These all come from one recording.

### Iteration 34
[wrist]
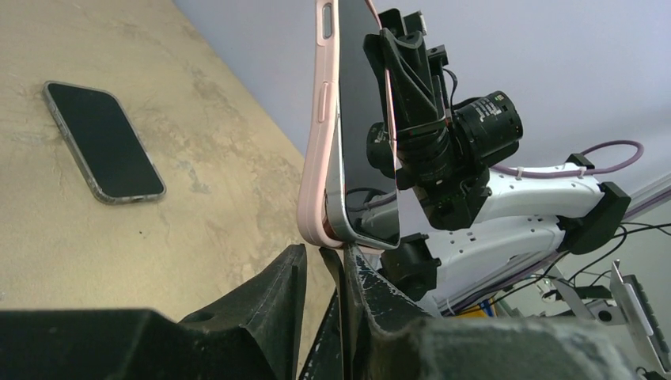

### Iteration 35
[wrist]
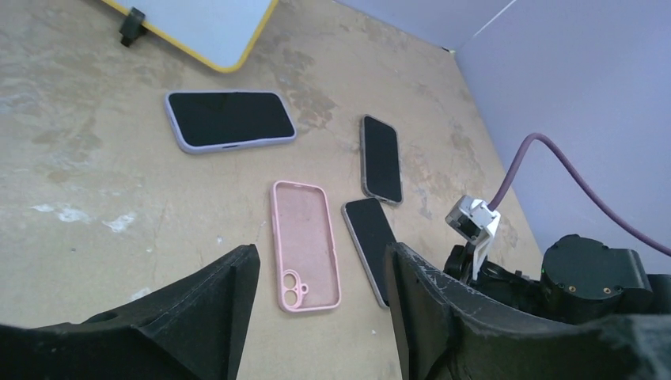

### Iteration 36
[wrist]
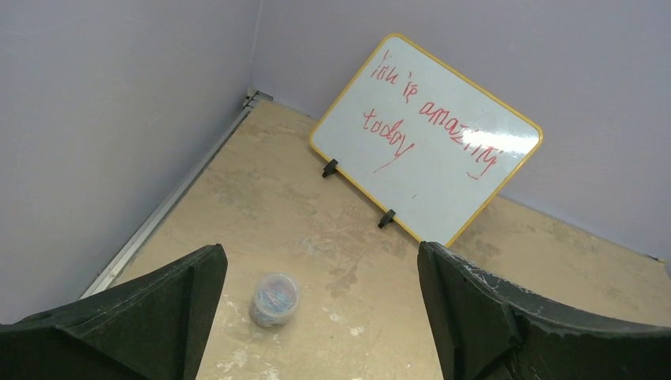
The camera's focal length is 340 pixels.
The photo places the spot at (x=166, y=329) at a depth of 9.6 centimeters.
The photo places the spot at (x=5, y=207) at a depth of 28.2 centimeters.
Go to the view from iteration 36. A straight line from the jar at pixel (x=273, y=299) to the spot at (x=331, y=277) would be 11.6 centimeters long.
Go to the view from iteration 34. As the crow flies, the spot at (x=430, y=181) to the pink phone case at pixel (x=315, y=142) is 25.5 centimeters.
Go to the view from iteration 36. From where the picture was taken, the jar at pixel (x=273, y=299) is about 44.5 centimeters away.
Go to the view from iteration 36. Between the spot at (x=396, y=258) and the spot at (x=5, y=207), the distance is 50.6 centimeters.
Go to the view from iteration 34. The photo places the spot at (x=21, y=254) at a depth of 25.0 centimeters.
